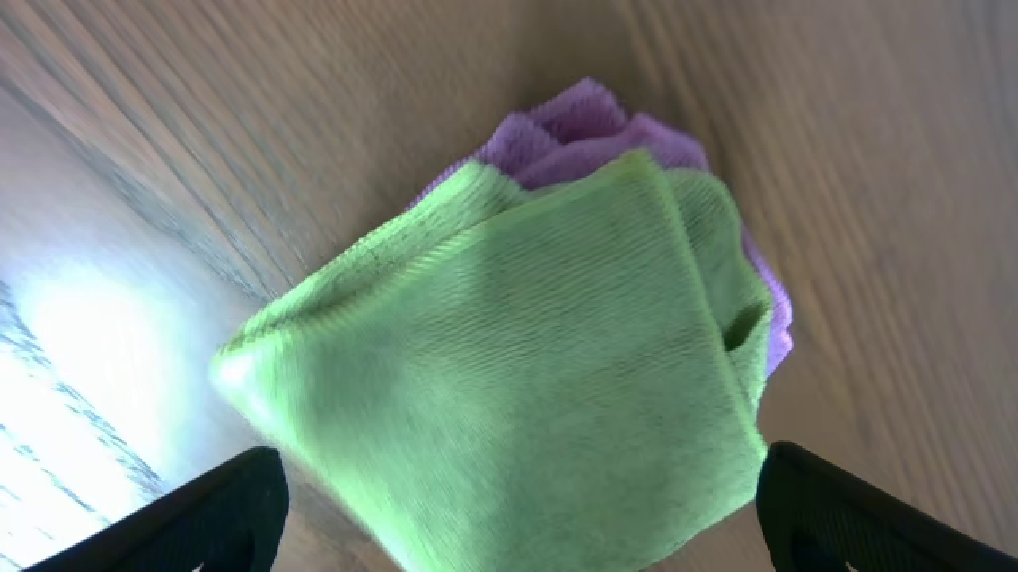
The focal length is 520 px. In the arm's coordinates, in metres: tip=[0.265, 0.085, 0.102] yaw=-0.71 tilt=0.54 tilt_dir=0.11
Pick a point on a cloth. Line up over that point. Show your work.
Cloth: at (497, 372)
Spot straight below the gripper: (428, 384)
Offset right in the picture ≈ 0.021 m
Offset up in the picture ≈ 0.003 m
Picture right, in the arm's axes = (cos(yaw), sin(yaw)) = (cos(-0.71), sin(-0.71)) = (0.758, -0.652)
Picture up, in the arm's axes = (-sin(yaw), cos(yaw)) = (0.652, 0.758)
Move = offset right * picture right + offset up * picture up = 0.021 * (0.758, -0.652) + 0.003 * (0.652, 0.758) = (0.018, -0.011) m
Target = tip + move = (0.265, 0.085) + (0.018, -0.011) = (0.283, 0.074) m
Length of the move = sqrt(0.018^2 + (-0.011)^2) = 0.021 m
Lined up to begin with (within 0.02 m)? 0.021 >= 0.02, so no
